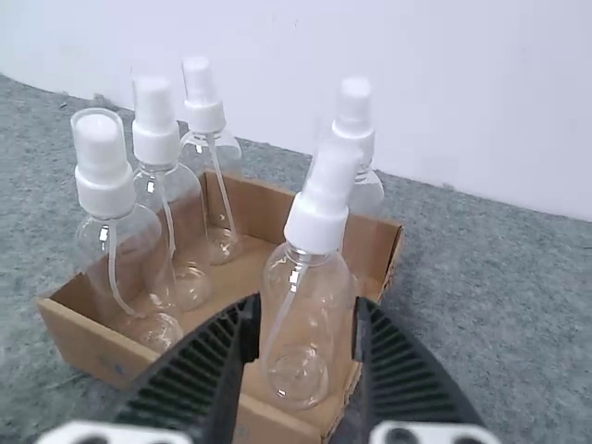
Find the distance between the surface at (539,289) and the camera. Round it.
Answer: 0.31m
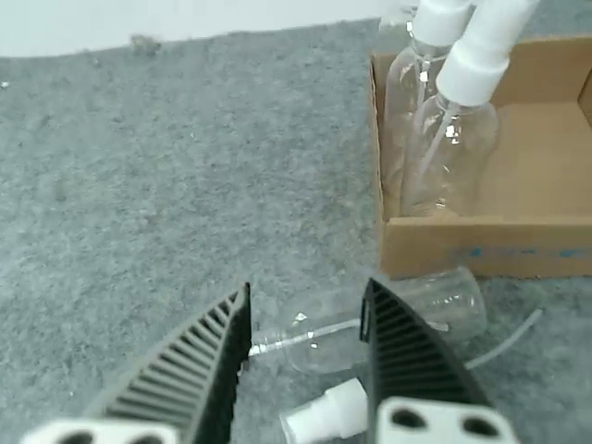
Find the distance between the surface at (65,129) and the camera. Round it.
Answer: 0.35m
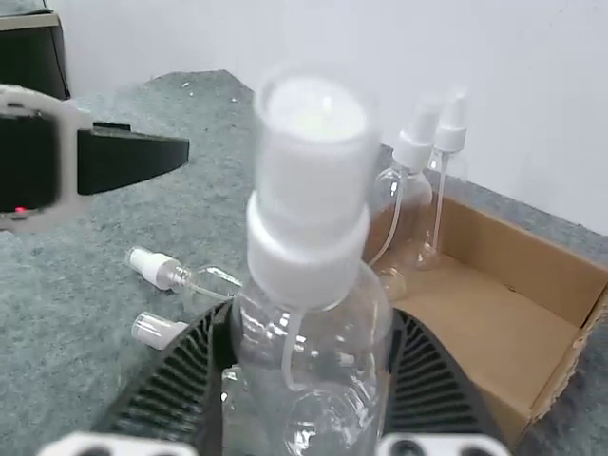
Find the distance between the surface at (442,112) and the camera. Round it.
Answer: 0.31m
